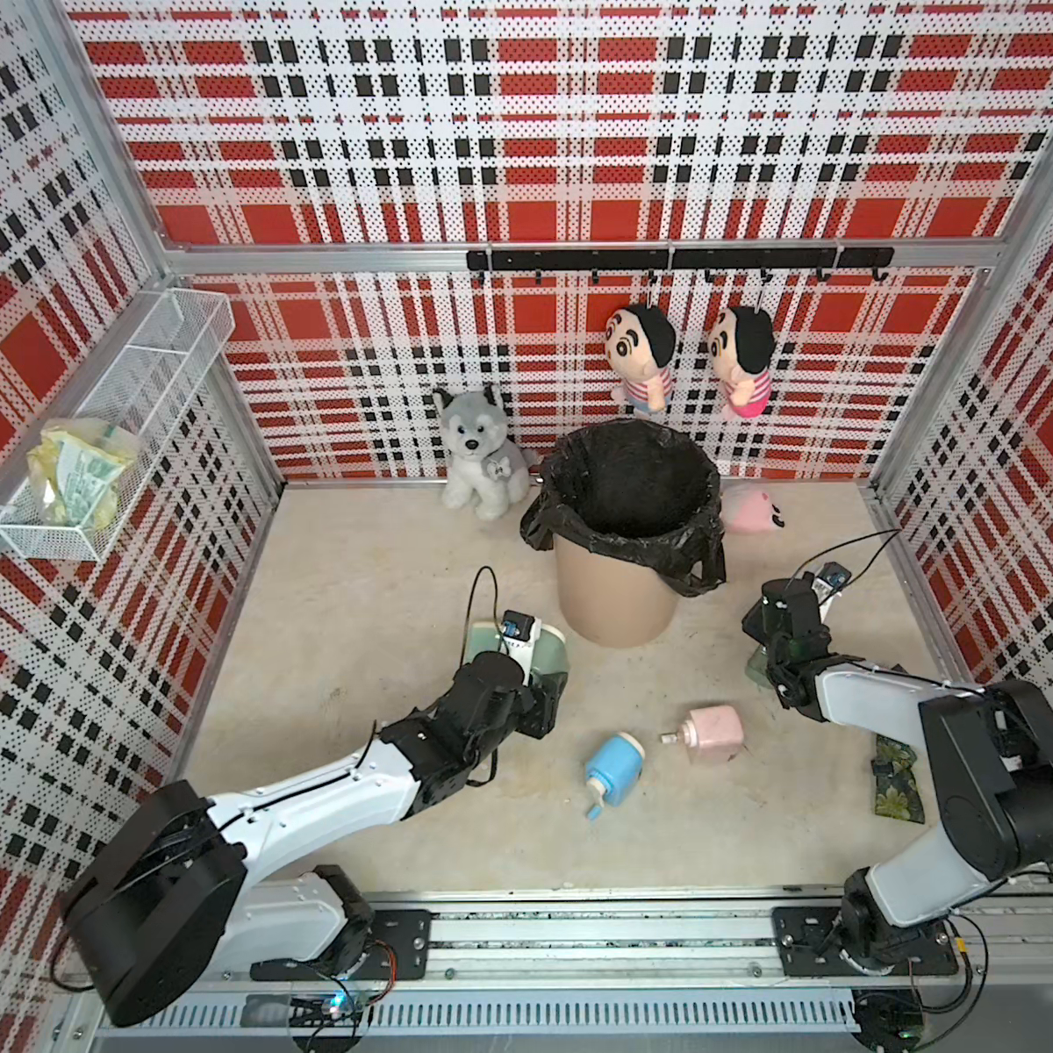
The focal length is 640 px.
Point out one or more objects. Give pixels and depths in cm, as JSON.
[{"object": "black trash bag", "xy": [633, 487], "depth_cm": 98.8}, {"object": "pink plush toy", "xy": [754, 512], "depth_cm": 109.6}, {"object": "grey husky plush", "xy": [488, 471], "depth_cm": 111.0}]
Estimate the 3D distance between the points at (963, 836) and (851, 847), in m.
0.376
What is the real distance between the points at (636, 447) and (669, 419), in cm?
28.4
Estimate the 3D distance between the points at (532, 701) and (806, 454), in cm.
79.8
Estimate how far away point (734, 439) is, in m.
1.234
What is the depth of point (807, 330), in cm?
104.1
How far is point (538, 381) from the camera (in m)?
1.120
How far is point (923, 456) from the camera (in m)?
1.158
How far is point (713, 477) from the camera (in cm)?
85.1
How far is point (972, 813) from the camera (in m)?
0.472
